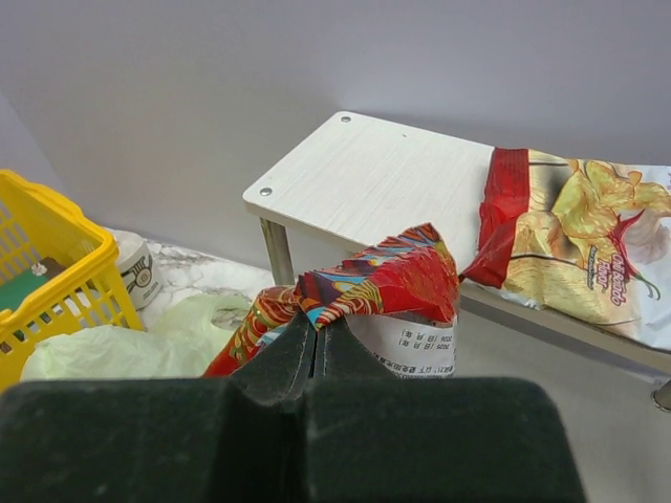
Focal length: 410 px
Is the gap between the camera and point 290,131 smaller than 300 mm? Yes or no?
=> No.
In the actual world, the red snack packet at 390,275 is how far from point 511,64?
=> Straight line: 352 mm.
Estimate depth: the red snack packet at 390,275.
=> Around 158 mm.
